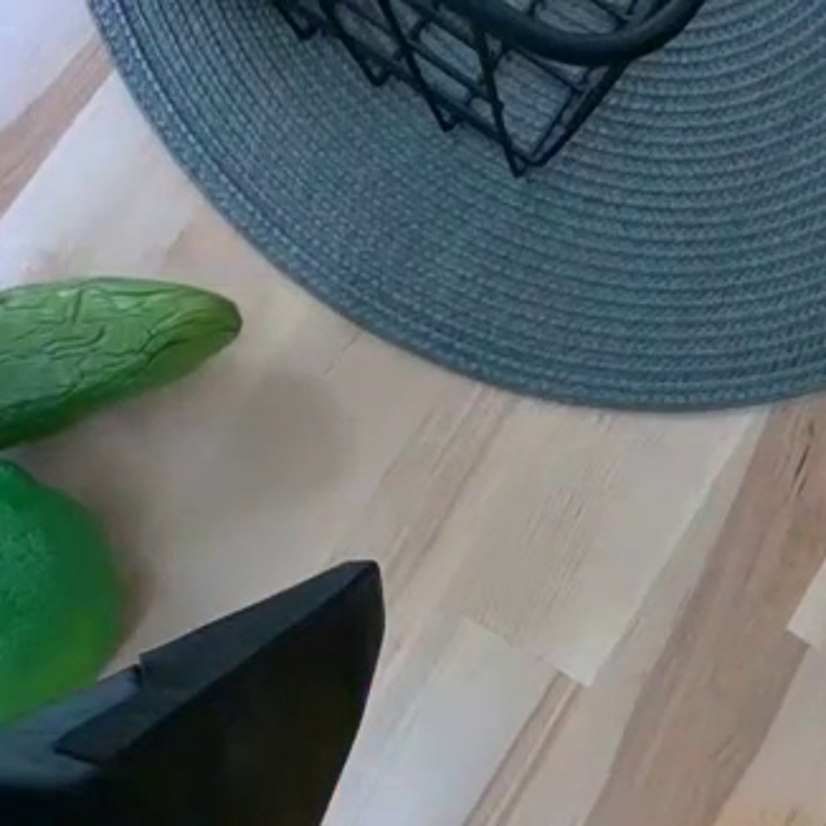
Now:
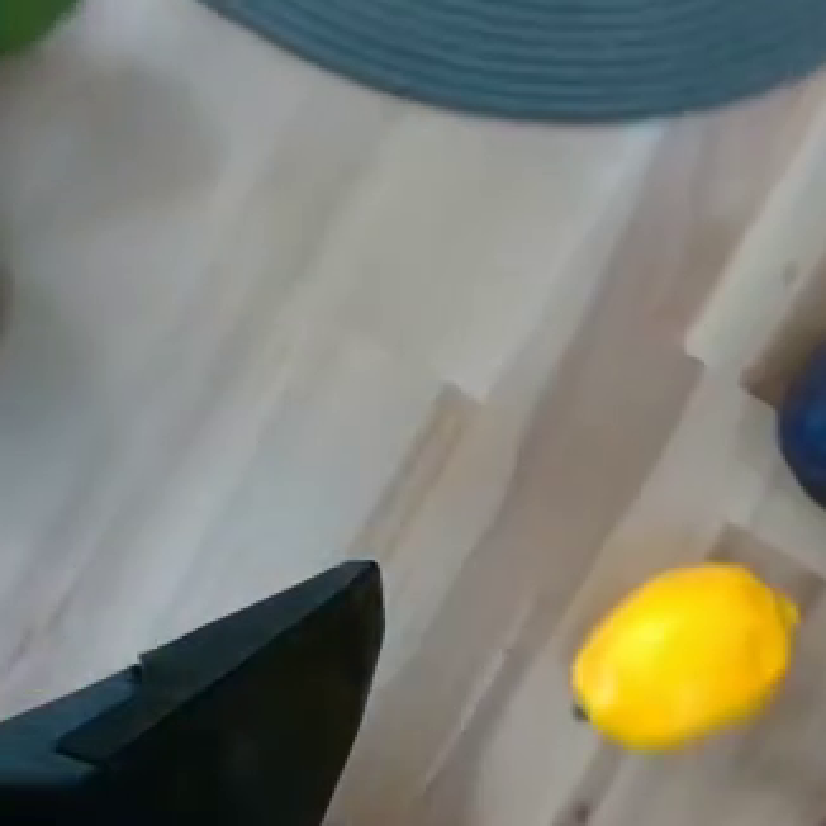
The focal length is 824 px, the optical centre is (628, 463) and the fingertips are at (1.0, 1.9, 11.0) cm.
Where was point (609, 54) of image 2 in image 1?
[718, 349]
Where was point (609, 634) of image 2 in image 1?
out of view
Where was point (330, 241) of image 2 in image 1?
[448, 531]
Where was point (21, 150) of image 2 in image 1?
[176, 456]
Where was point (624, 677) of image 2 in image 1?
out of view
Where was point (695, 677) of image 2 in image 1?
out of view
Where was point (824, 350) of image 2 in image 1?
out of view
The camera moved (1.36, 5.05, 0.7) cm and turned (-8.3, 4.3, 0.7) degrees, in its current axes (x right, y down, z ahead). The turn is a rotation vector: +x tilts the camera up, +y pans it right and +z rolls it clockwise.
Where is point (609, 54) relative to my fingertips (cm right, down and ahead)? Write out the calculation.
Same point in image 1: (718, 349)
Lens distortion: small
Corrected for the turn = (718, 349) rotated by (8.3, -4.3, -0.7) degrees = (655, 224)
Parallax in y = 224 - 54 = 170 px
Pixels from centre = 224 - 463 = -239 px
Depth = (focal length * move down - pixels from centre * move ahead) / parallax = (824 * 5.05 - (-239) * 0.7) / 170 = (4161.2 - (-167.3)) / 170 = 4328.5 / 170 = 25.5 cm
Right of the camera = (x - centre x) * depth / focal length = (609 - 628) * 25.5 / 824 = -0.6 cm
Down from the camera = (y - centre y) * depth / focal length = (54 - 463) * 25.5 / 824 = -12.7 cm
Offset = (right, down, depth) - fingertips = (-0.6, -12.7, 25.5) - (1.0, 1.9, 11.0) = (-1.6, -14.6, 14.5) cm
Is that point where the fingertips would close? no
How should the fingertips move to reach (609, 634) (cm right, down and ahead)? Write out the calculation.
Same point in image 1: out of view, so can't triangulate
Estimated depth: about 23.5 cm
Right of the camera = (x - centre x) * depth / focal length = (609 - 628) * 23.5 / 824 = -0.5 cm
Down from the camera = (y - centre y) * depth / focal length = (634 - 463) * 23.5 / 824 = 4.9 cm
Offset = (right, down, depth) - fingertips = (-0.5, 4.9, 23.5) - (1.0, 1.9, 11.0) = (-1.5, 3.0, 12.5) cm
Is that point where the fingertips would close? no
